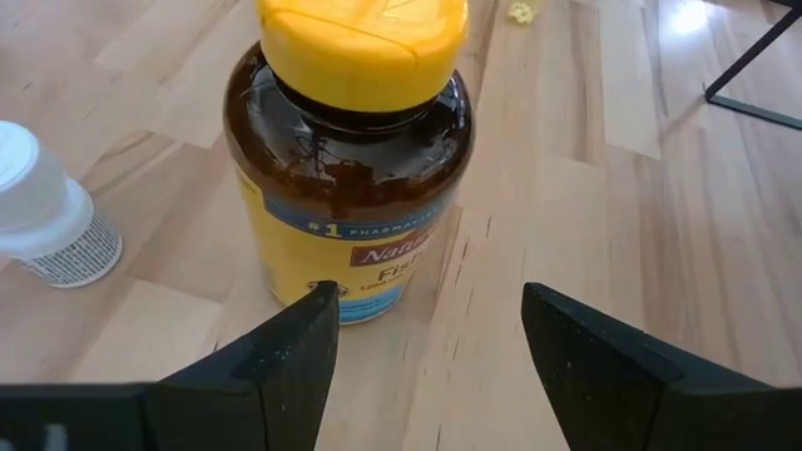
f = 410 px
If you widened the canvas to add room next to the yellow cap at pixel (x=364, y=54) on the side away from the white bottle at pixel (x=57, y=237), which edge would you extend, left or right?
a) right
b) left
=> a) right
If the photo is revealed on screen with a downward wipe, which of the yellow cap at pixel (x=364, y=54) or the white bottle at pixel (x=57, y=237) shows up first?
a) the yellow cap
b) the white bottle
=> a) the yellow cap
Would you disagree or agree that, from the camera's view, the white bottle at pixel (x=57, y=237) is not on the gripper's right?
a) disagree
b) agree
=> b) agree
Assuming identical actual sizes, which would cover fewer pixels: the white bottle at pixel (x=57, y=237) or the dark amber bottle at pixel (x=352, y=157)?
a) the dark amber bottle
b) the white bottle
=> b) the white bottle
